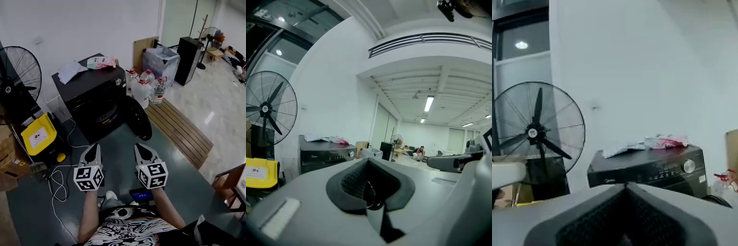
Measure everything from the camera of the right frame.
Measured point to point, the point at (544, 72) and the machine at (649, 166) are 1.59 m apart.
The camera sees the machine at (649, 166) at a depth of 0.72 m.
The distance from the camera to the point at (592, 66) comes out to 1.42 m.
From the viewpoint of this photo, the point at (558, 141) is 1.24 m away.
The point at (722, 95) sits 1.48 m from the camera.
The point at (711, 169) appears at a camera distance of 1.50 m.
